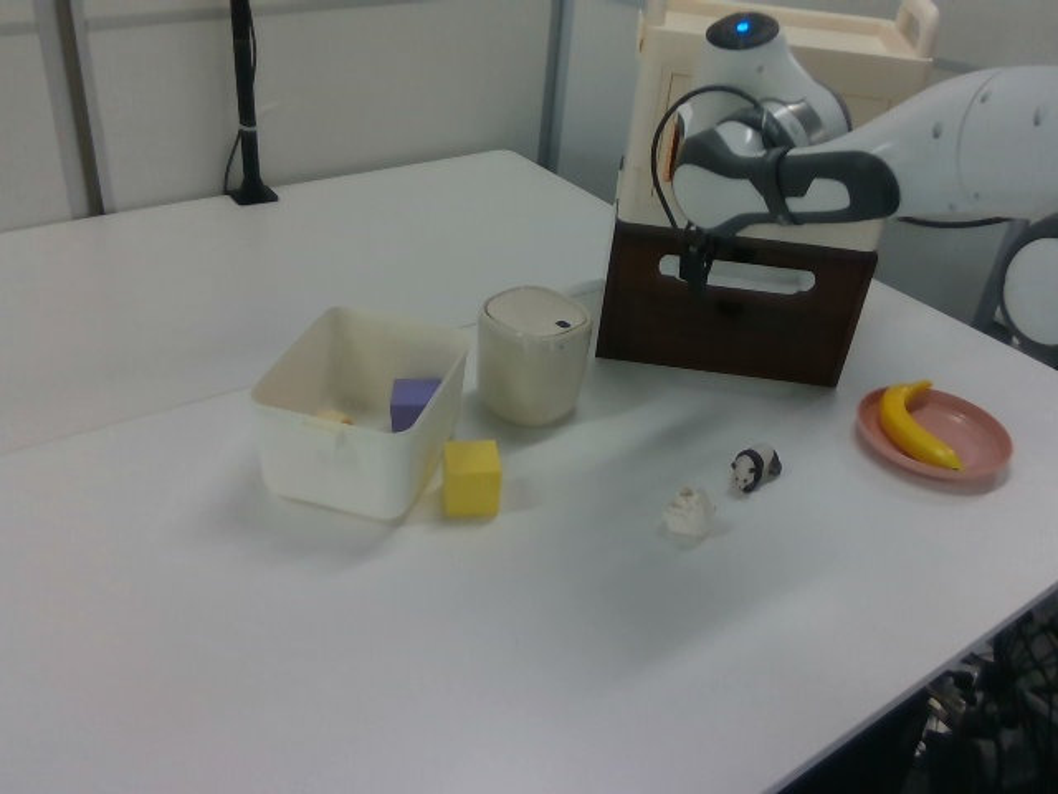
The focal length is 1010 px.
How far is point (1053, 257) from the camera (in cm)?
61.9
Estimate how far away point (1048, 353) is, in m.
0.642
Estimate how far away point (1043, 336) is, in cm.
63.5
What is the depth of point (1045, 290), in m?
0.622
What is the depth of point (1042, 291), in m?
0.624
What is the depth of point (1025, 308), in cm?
63.9
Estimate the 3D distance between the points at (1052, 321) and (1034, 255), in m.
0.044
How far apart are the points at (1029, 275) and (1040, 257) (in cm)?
1.3
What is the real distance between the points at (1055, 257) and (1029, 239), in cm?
3.3
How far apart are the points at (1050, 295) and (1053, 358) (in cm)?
4.7
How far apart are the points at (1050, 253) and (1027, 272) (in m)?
0.018
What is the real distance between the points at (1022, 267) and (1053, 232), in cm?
2.7
